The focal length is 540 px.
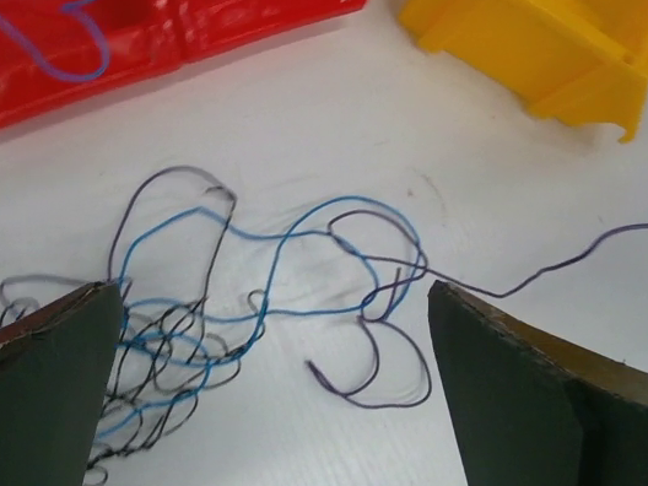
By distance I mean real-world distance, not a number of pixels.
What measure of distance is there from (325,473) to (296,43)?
259 mm

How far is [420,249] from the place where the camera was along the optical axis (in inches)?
13.27

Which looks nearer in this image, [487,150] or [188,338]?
[188,338]

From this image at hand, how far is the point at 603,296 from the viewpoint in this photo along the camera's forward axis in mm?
371

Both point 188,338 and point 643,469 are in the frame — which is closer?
point 643,469

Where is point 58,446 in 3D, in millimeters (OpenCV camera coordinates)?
(-54, 41, 104)

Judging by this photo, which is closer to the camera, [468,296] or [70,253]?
[468,296]

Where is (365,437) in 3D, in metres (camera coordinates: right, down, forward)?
(0.022, 0.112, 0.309)

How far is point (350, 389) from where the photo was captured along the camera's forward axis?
1.019 ft

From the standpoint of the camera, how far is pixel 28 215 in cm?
27.1

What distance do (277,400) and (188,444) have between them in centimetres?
5.4

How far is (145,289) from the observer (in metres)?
0.285

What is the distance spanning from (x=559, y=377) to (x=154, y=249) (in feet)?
0.799

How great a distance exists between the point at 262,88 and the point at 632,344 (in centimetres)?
29.7

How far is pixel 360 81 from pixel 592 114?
6.09 inches

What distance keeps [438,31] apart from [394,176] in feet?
0.315

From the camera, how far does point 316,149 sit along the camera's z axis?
32.7 centimetres

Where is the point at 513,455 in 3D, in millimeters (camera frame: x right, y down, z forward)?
(34, 38, 99)

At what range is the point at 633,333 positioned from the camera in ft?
1.225

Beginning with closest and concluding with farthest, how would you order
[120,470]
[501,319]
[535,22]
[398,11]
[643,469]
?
[643,469]
[501,319]
[120,470]
[535,22]
[398,11]

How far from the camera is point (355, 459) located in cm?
30.5

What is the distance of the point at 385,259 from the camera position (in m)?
0.330

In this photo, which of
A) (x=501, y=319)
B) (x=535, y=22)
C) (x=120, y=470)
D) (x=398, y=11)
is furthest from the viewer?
(x=398, y=11)
